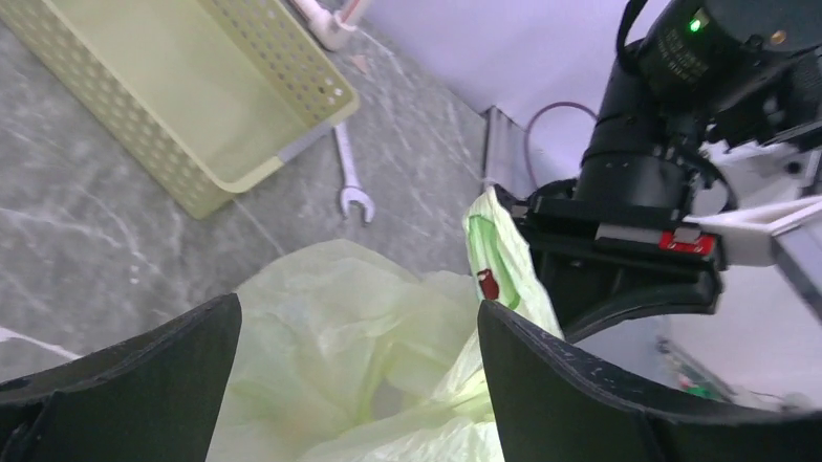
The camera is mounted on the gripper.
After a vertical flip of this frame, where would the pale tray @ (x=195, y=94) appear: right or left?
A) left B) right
A) left
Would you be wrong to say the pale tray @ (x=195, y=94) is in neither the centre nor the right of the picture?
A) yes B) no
B) no
